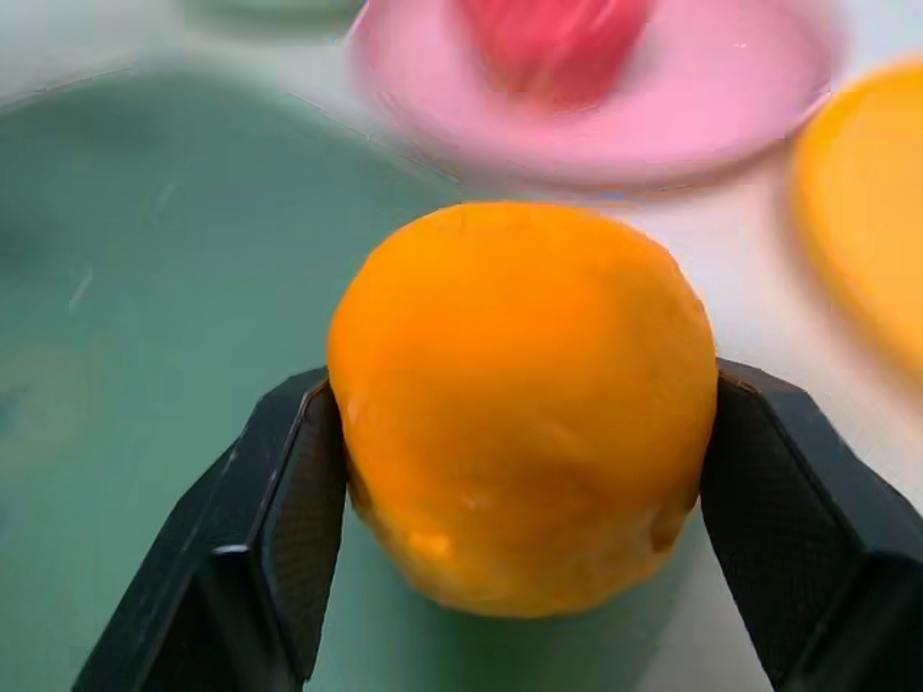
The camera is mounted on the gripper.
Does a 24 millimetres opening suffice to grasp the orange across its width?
Nope
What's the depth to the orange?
69 millimetres
